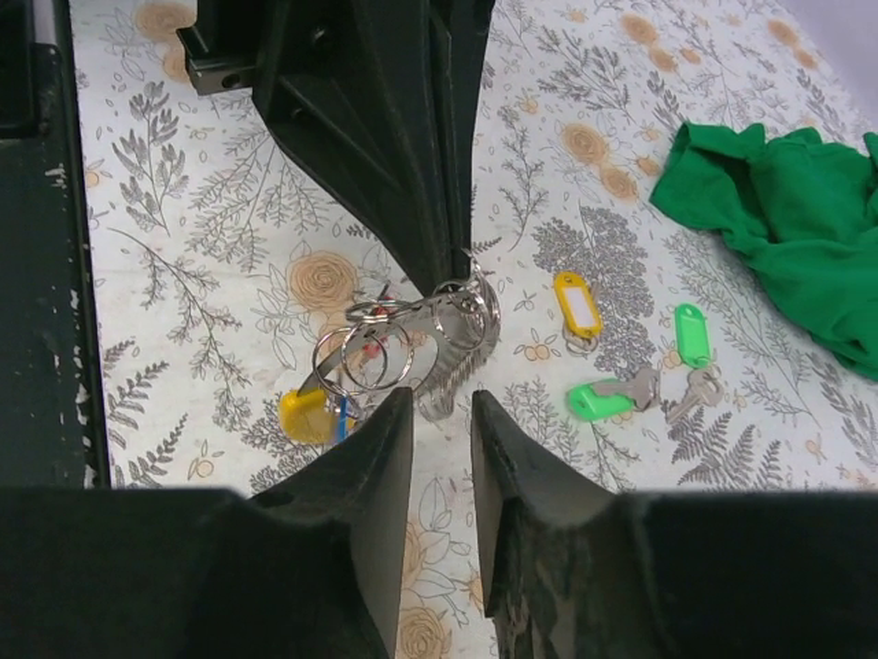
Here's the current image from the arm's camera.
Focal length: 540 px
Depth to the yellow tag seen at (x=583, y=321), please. Around 33.1 cm.
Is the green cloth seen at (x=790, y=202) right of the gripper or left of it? Pretty sure it's right.
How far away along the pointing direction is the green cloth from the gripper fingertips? That'd be 23.5 cm.
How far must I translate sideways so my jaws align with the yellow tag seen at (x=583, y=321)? Around 8.6 cm right.
